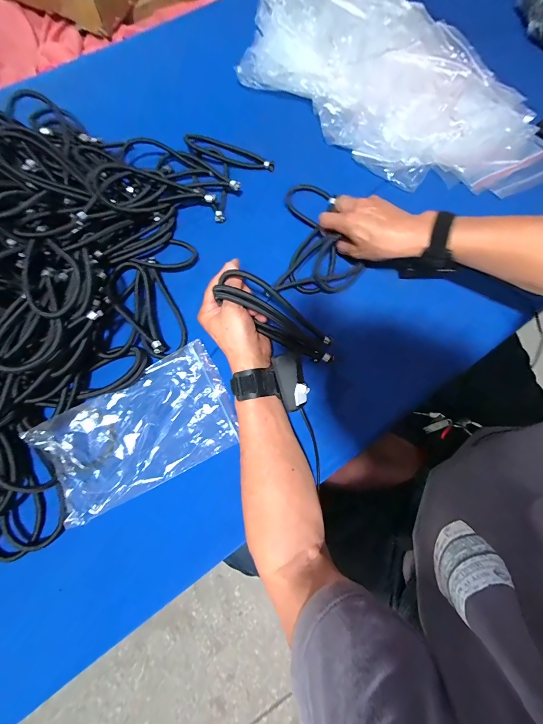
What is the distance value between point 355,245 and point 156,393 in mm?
348

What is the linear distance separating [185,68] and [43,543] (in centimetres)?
96.2

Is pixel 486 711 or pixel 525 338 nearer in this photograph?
pixel 486 711

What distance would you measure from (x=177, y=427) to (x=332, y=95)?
0.668 meters

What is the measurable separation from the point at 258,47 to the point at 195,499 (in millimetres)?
1024

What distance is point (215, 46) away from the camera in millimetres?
624

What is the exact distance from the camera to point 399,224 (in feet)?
1.214

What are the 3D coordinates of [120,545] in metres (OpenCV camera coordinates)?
(-0.515, 0.623, 0.968)

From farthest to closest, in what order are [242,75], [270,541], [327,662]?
[242,75]
[270,541]
[327,662]

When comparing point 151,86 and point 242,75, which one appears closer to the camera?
point 242,75

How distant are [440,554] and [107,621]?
864mm

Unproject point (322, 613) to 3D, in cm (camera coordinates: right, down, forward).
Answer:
(4.0, 19.7, 22.2)

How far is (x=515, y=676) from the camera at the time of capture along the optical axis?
14.8 cm

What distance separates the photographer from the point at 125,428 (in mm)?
382

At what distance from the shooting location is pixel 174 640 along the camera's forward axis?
93.0 cm

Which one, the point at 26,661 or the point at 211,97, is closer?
the point at 26,661

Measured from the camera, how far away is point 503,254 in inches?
12.93

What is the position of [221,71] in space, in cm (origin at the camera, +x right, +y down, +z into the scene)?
(-11.4, -67.0, 65.4)

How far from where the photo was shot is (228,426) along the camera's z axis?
0.381 m

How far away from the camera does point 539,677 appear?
0.146 m

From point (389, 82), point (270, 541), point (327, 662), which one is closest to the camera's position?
point (327, 662)

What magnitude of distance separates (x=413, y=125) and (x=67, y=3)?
4.563 ft

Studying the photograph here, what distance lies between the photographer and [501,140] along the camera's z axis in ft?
1.626
